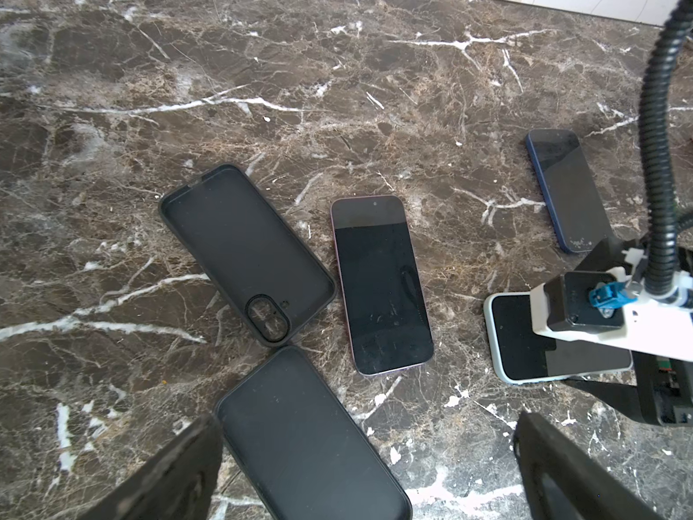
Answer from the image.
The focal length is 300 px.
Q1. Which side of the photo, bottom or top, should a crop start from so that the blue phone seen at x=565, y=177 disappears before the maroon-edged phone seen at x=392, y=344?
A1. top

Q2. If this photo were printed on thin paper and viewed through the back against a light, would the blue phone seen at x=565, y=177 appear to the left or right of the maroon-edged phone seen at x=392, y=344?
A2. left

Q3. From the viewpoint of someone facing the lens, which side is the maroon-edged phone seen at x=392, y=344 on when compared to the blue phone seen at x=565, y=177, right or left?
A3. right

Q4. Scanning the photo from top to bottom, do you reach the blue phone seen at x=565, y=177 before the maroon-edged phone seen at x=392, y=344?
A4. yes

